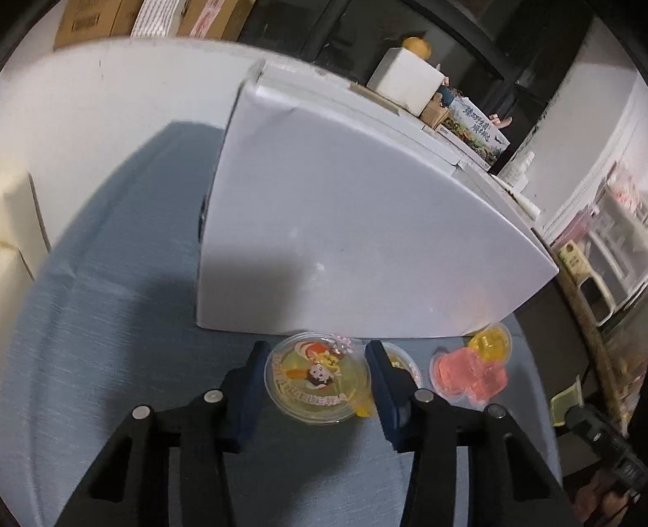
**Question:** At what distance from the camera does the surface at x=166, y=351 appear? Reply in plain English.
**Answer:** The surface at x=166, y=351 appears at a camera distance of 10.7 cm.

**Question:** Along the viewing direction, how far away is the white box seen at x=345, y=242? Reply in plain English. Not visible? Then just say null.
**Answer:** From where the picture was taken, the white box seen at x=345, y=242 is about 9.4 cm away.

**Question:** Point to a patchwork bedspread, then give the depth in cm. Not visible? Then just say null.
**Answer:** null

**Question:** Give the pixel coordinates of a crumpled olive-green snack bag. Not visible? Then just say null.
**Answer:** null

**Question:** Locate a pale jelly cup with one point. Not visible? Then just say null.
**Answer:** x=318, y=381

